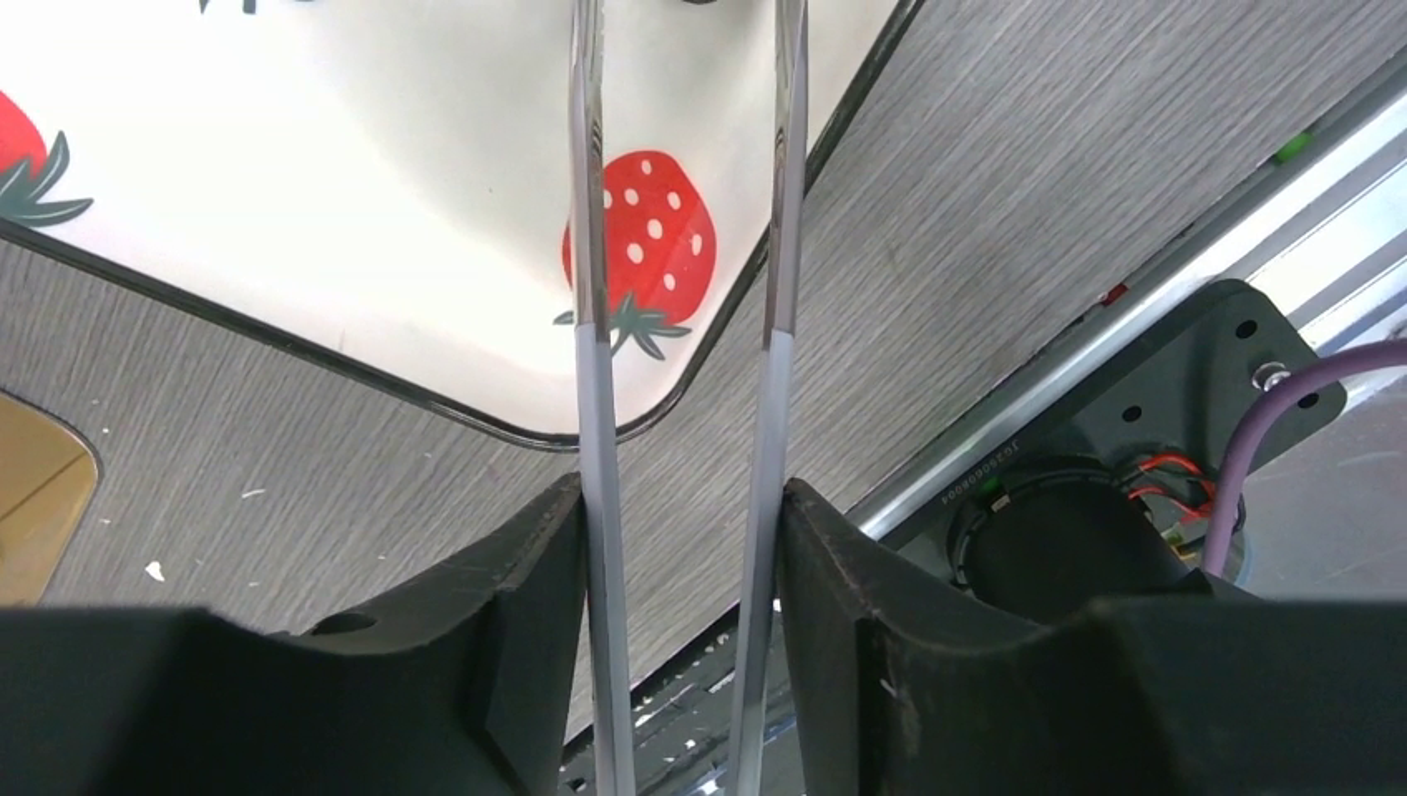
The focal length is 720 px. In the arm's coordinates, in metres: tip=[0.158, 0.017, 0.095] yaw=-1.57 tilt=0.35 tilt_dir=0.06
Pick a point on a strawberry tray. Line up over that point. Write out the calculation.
Strawberry tray: at (286, 158)
Spot straight below the gripper: (688, 342)
Offset right in the image ≈ -0.112 m
Offset up in the image ≈ 0.051 m
Image right, in the arm's axes = (cos(yaw), sin(yaw)) = (cos(-1.57), sin(-1.57)) = (0.001, -1.000)
Image up, in the arm's axes = (-sin(yaw), cos(yaw)) = (1.000, 0.001)
Move = offset right × image right + offset up × image up = -0.112 × (0.001, -1.000) + 0.051 × (1.000, 0.001) = (0.051, 0.112) m
New position = tip + move = (0.158, 0.017) + (0.051, 0.112) = (0.209, 0.129) m
Length of the move = √(0.051² + 0.112²) = 0.123 m
Lined up to begin with (within 0.02 m)? 0.123 ≥ 0.02, so no
